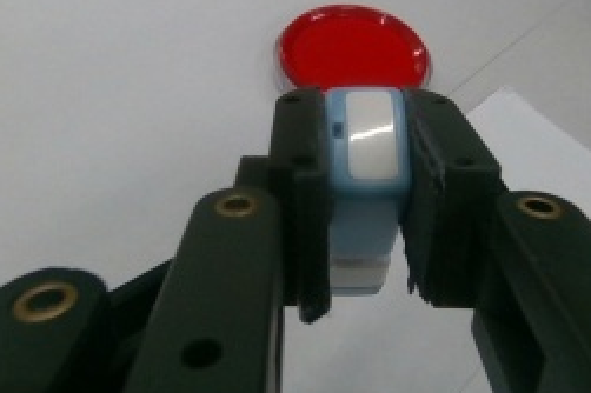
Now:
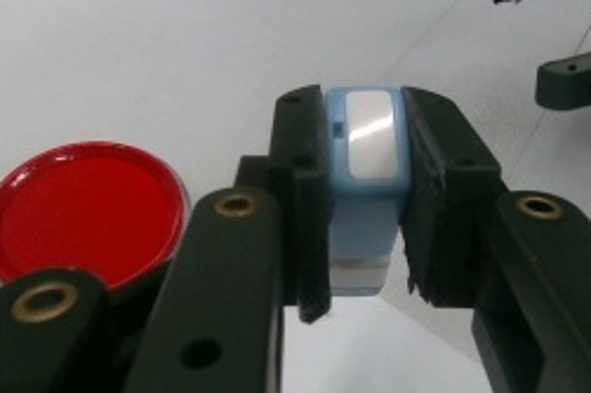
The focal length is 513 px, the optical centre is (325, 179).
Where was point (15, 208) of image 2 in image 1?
[301, 42]
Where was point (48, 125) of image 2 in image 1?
out of view
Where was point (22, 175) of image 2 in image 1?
[304, 20]
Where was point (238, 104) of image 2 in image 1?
out of view
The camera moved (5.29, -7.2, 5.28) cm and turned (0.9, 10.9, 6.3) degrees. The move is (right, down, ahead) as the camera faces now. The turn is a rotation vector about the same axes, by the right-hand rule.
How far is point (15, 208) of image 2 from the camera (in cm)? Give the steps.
Match in image 1: (301, 42)
Lens distortion: small
With the camera's turn undone = (301, 42) rotated by (-0.9, -10.9, -6.3) degrees = (187, 56)
Parallax in x = 187 - 15 = 172 px
Pixels from centre = 187 - 325 = -138 px
Depth = (focal length * move right - pixels from centre * move ahead) / parallax = (513 * 5.29 - (-138) * 5.28) / 172 = (2713.77 - (-728.64)) / 172 = 3442.41 / 172 = 20.0 cm
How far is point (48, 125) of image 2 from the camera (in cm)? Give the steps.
Match in image 1: out of view, so can't triangulate
Estimated depth: about 24.1 cm
